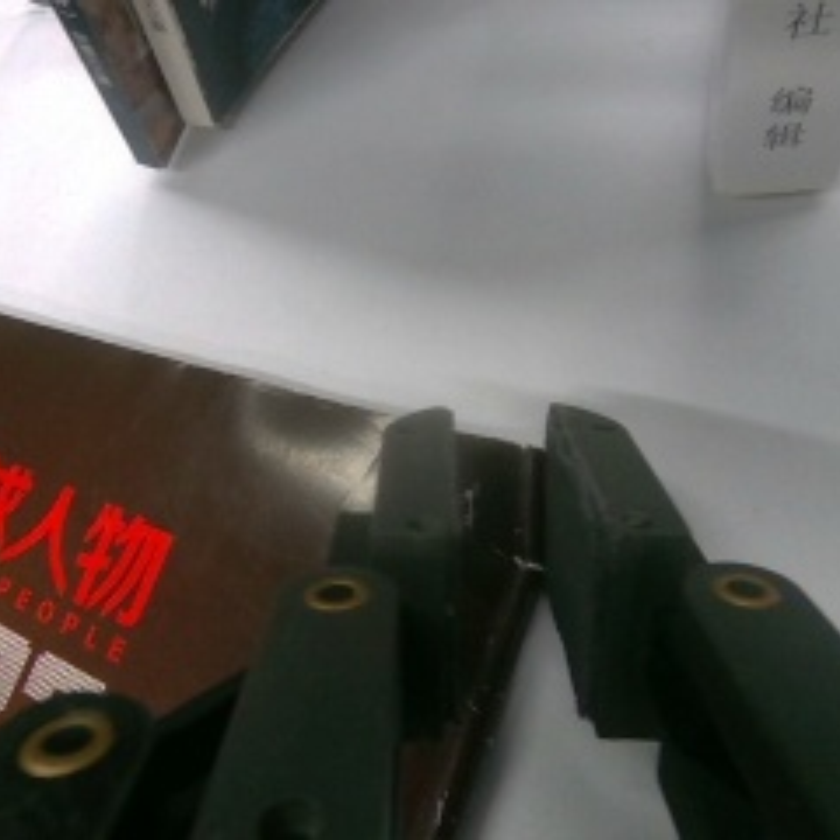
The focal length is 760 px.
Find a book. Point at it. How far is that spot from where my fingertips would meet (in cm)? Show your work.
Where the fingertips would meet: pixel (490, 466), depth ≈ 11.2 cm
Book: pixel (138, 103), depth ≈ 14.8 cm
Ahead = object depth - fingertip depth = 14.8 - 11.2 = 3.6 cm
Right of the fingertips ≈ -6.6 cm
Down from the fingertips ≈ -6.9 cm
Straight-line distance = √(ahead² + right² + down²) = √(3.6² + (-6.6)² + (-6.9)²) = 10.2 cm
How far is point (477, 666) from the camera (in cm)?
9.5
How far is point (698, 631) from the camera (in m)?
0.06
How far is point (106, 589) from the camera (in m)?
0.13
